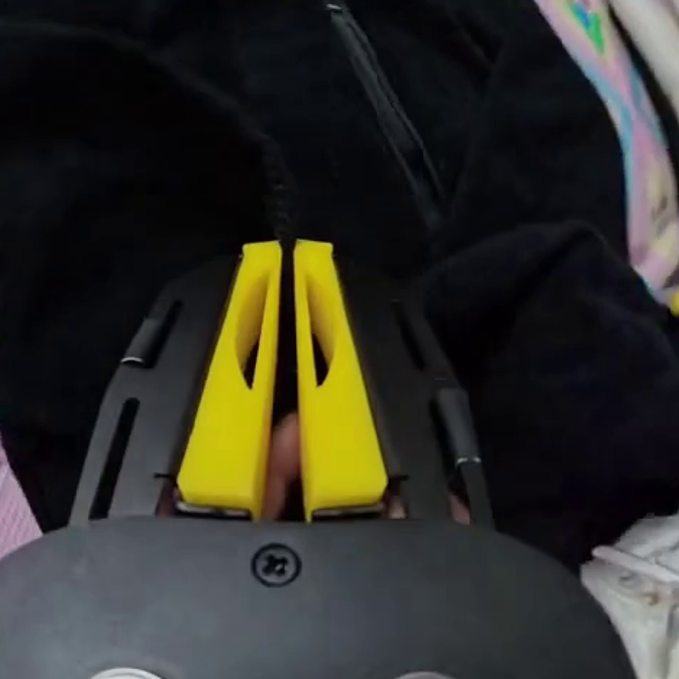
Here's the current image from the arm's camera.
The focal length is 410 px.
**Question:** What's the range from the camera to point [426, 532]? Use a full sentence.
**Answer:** Measured from the camera, point [426, 532] is 5.8 centimetres away.

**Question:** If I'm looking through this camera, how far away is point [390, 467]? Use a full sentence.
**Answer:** Point [390, 467] appears at a camera distance of 7.3 centimetres.

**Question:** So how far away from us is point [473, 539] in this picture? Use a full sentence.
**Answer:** Relative to the camera, point [473, 539] sits at a depth of 5.8 centimetres.

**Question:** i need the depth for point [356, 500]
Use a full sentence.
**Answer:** Point [356, 500] has a depth from the camera of 7.0 centimetres.

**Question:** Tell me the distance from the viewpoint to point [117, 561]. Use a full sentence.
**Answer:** The depth of point [117, 561] is 4.9 centimetres.

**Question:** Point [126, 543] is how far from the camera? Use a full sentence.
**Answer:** Point [126, 543] appears at a camera distance of 5.1 centimetres.

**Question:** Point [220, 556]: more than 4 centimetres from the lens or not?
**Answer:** yes

